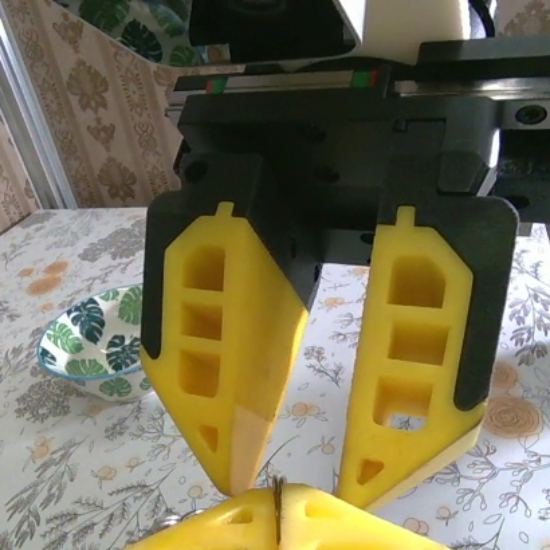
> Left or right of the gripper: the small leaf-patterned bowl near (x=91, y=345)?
left
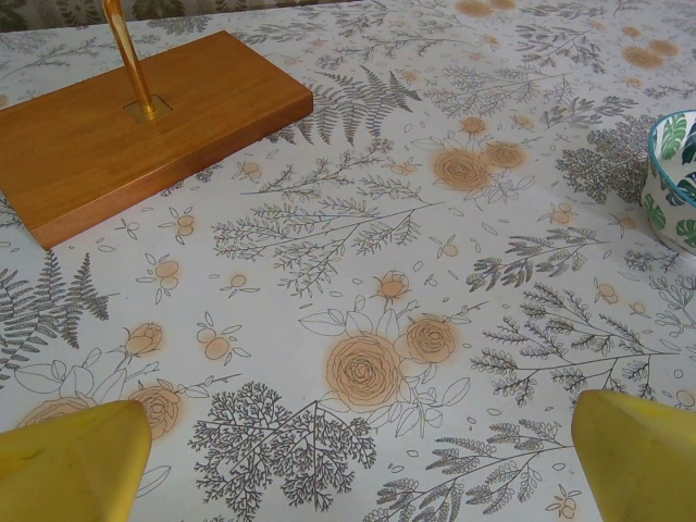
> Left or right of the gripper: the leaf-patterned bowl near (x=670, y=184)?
right
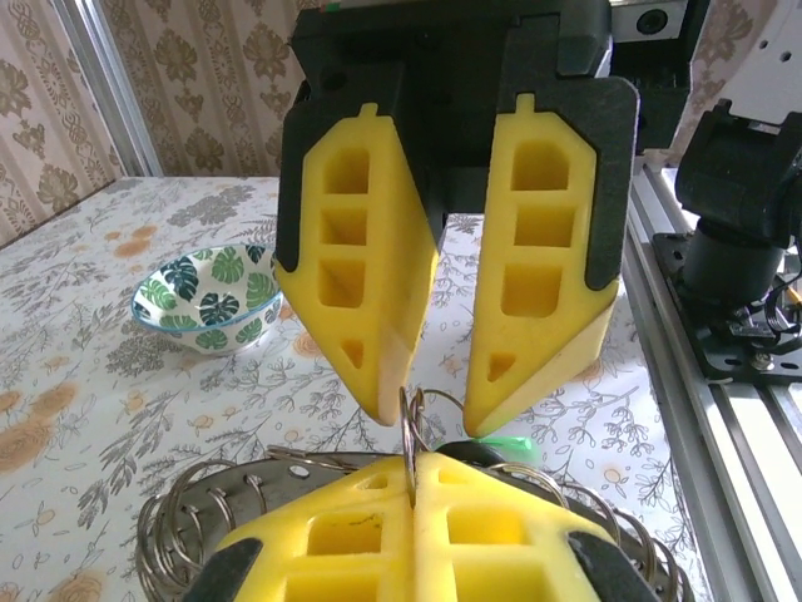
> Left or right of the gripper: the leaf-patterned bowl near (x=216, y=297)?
left
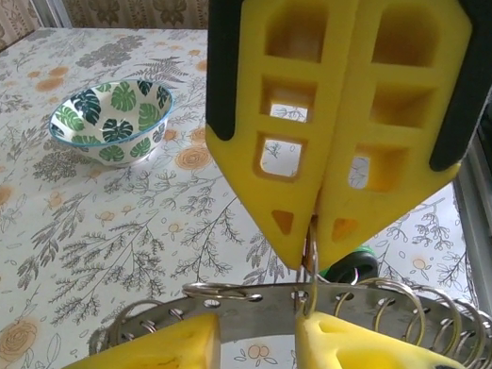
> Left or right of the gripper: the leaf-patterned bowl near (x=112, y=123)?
left
